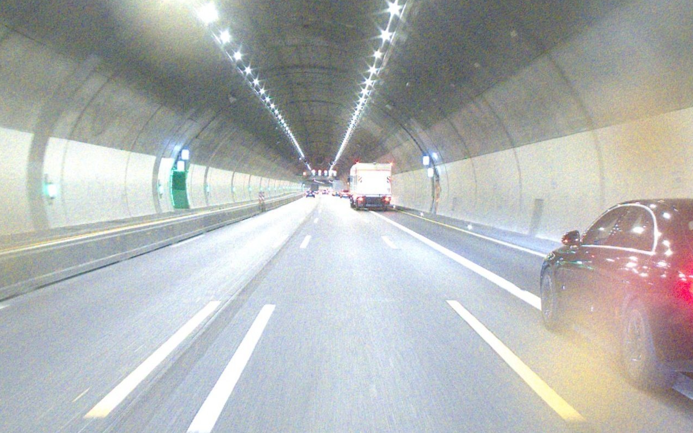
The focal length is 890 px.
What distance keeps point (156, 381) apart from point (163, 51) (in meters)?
28.9

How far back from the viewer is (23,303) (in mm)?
11291

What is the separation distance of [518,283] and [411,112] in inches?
1423

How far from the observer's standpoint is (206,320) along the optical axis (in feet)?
33.0

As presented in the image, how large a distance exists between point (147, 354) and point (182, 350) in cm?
38

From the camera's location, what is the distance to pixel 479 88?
105 ft

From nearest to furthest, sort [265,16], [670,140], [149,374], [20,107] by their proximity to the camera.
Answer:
[149,374] → [670,140] → [20,107] → [265,16]

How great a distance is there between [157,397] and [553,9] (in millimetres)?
15978

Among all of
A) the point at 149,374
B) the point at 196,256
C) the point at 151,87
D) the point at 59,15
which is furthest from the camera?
the point at 151,87

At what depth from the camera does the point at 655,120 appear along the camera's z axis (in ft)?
60.5

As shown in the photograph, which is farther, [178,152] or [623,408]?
[178,152]

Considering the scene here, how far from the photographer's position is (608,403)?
6575 millimetres

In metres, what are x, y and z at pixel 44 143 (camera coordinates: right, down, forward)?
(-10.19, -2.35, 29.89)

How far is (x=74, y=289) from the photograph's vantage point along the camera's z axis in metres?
13.0

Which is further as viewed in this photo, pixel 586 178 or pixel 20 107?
pixel 20 107

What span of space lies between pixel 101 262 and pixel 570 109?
517 inches

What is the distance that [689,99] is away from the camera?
16409 millimetres

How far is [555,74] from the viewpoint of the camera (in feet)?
76.2

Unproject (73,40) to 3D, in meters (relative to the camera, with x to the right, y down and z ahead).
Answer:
(-8.18, -5.00, 26.41)

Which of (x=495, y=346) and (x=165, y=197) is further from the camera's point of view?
(x=165, y=197)

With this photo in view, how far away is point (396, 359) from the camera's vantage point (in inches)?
314

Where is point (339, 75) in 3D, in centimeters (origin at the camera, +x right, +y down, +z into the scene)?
(-43, -786, 5153)

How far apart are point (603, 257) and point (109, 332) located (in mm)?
5010
